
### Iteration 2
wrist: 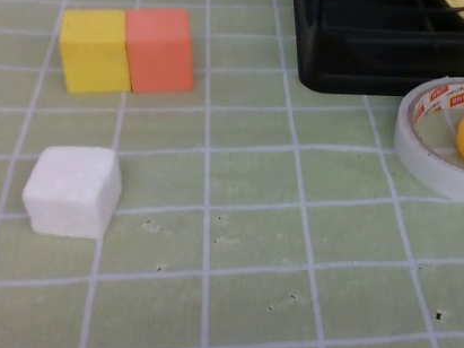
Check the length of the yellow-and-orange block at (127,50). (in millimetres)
Roughly 74 millimeters

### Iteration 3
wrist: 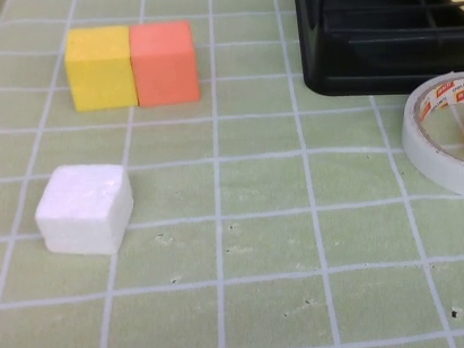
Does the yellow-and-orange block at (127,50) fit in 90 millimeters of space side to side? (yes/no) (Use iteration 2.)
Yes
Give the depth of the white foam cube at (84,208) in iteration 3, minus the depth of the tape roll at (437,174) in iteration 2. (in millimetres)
-50 millimeters
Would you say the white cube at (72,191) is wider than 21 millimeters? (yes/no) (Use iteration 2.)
Yes
